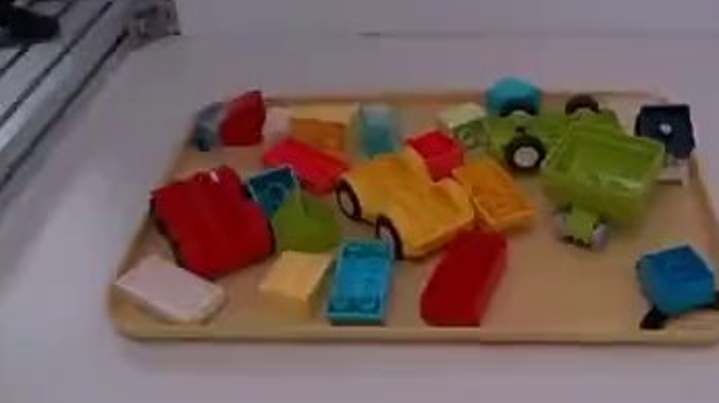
(1) Is the horizontal gap from the red car to the left edge bigger than half the image width?
Solution: no
(2) Pulling the red car toward the side edge of the photo it's closest to: left or right?
Solution: left
